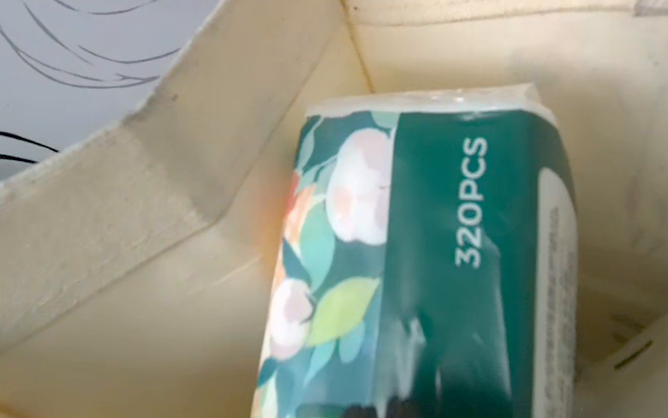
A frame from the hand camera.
[request] depth from camera for the spot at pixel 569,8
[reply] 115 millimeters
[request] depth from camera for the spot at pixel 363,293
[reply] 103 millimeters
[request] depth from camera for the spot at pixel 171,122
[reply] 109 millimeters
[request] depth from camera for the spot at pixel 428,307
[reply] 98 millimeters
